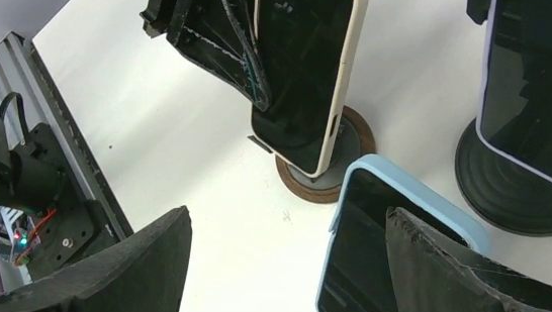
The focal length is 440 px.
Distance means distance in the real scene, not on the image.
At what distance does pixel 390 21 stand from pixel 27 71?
519 mm

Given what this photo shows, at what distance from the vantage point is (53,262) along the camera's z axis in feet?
1.61

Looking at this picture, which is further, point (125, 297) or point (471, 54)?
point (471, 54)

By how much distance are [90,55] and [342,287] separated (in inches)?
19.50

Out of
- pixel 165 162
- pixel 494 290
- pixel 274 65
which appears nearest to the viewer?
pixel 494 290

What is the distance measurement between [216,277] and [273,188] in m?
0.10

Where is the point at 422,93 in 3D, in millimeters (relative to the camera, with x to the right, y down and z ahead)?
(132, -56, 390)

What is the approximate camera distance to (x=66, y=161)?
542 mm

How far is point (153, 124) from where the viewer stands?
51.1 cm

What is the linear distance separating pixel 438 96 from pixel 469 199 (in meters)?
0.10

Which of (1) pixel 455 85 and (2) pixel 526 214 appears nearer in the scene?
(2) pixel 526 214

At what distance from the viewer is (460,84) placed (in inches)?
14.89

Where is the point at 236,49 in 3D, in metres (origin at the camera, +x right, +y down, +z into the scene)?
(-0.027, -0.072, 0.300)

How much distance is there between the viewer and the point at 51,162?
1.774ft

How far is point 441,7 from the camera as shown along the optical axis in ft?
1.35

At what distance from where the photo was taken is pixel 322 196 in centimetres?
38.9

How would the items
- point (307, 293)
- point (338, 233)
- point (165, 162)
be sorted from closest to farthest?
point (338, 233), point (307, 293), point (165, 162)

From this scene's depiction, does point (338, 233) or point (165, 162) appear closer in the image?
point (338, 233)

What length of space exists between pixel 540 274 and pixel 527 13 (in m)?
0.22

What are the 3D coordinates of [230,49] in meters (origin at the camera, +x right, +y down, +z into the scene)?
(-0.031, -0.073, 0.303)

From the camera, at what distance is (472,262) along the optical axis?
93 millimetres

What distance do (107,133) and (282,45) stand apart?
33.3cm

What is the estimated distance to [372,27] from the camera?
1.423 ft
